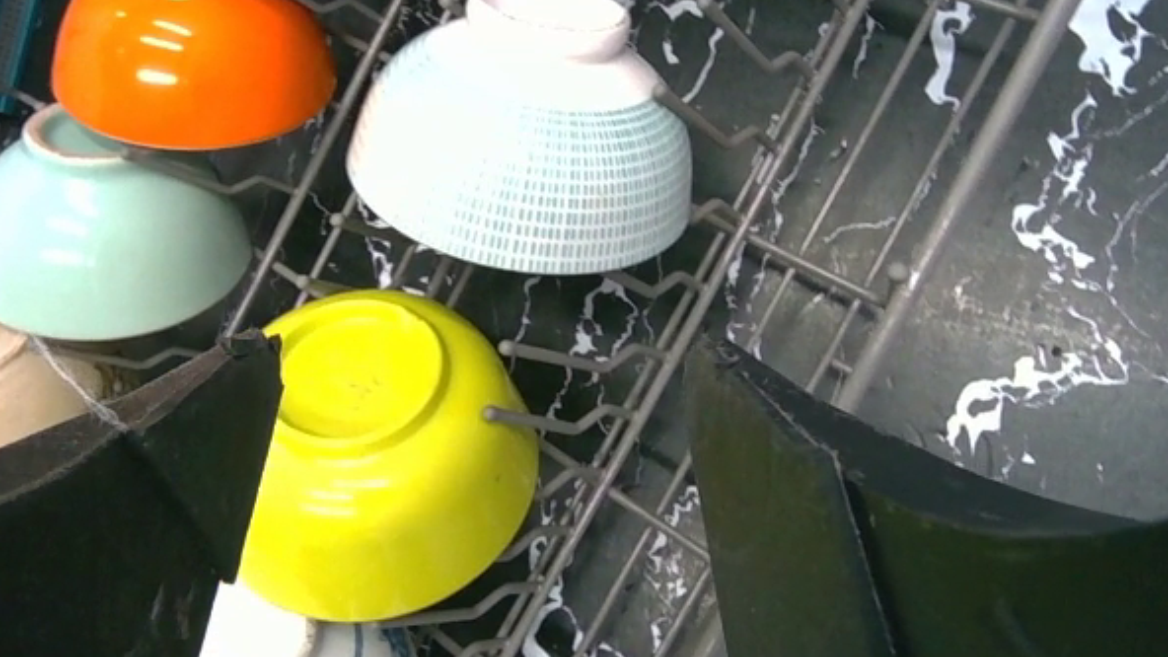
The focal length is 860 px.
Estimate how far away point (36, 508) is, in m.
0.076
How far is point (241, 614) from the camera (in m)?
0.267
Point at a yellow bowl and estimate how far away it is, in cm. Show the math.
Position in the image: (399, 478)
Endpoints: (378, 620), (413, 296)
Apparent size = √((413 − 378)² + (620 − 296)²) = 326 px
Real size ≈ 9.9 cm
Depth = focal length × real size ÷ apparent size = 860 × 9.9 ÷ 326 = 26.1 cm
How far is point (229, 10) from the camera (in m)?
0.334
